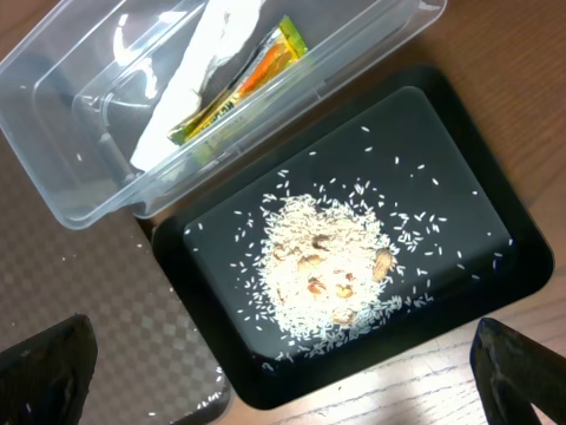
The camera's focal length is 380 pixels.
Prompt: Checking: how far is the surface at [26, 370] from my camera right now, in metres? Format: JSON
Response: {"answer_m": 0.071}

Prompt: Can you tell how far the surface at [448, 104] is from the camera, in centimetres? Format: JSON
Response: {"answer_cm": 29.3}

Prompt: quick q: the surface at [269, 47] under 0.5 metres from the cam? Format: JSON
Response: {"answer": true}

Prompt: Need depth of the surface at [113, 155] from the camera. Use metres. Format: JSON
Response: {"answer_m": 0.364}

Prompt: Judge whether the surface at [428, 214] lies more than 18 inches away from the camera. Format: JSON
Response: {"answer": false}

